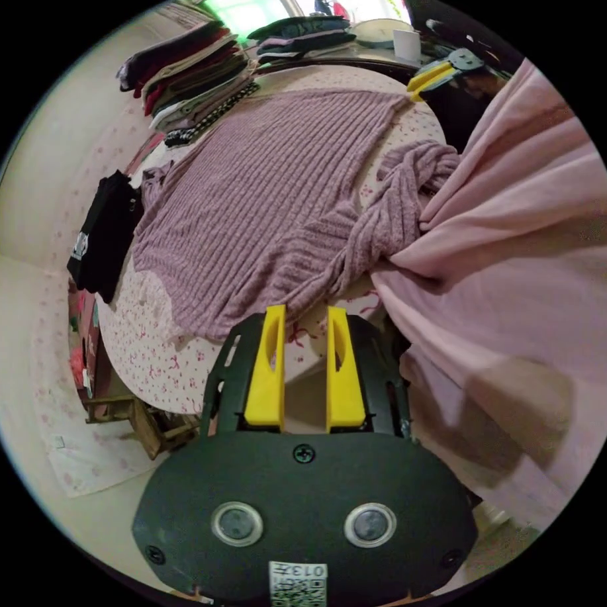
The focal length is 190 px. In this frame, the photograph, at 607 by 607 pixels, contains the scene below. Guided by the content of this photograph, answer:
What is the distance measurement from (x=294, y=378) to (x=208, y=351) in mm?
148

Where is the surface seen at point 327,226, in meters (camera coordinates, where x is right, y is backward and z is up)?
(0.030, -0.224, 0.097)

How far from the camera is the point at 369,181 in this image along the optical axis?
0.23 meters

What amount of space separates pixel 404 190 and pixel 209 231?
303 mm

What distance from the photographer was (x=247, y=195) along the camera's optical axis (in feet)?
0.94

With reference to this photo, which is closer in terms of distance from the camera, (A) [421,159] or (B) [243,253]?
(A) [421,159]

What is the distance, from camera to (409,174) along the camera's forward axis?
0.524 ft

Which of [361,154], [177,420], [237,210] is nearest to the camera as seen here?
[361,154]

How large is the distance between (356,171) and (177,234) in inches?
14.28

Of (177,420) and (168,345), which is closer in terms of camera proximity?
(168,345)

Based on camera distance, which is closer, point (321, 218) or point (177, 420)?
point (321, 218)

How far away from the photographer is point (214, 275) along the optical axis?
27.2 cm

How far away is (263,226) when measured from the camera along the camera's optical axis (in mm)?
261

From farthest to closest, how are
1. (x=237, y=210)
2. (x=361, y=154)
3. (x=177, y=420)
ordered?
(x=177, y=420), (x=237, y=210), (x=361, y=154)

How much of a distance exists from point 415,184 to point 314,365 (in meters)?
0.24

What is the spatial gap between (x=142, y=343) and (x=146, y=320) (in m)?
0.06

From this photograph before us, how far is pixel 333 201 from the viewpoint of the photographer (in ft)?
0.75

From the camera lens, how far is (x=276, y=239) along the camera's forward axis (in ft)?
0.80

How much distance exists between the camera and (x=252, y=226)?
10.54 inches

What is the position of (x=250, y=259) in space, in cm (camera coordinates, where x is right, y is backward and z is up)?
(-7.5, -25.5, 6.3)

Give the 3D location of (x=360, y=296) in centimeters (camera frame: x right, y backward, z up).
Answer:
(6.5, -20.8, 0.8)

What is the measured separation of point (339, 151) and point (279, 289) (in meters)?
0.26

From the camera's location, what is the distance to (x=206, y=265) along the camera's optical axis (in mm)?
279
